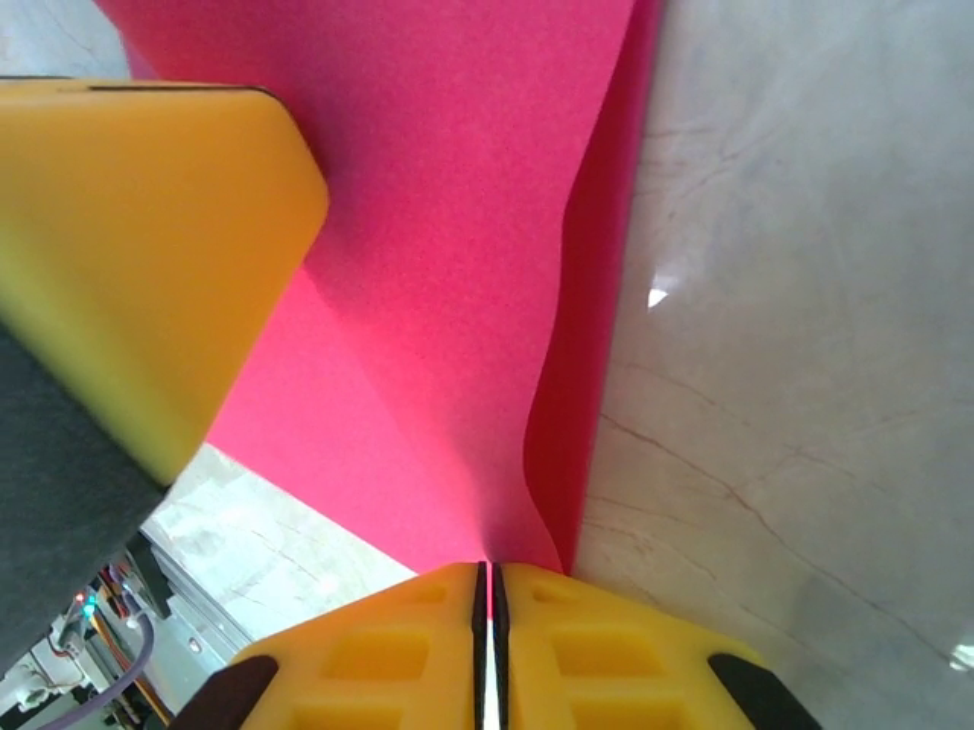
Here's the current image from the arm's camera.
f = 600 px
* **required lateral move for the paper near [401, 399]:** left
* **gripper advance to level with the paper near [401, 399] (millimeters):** 11
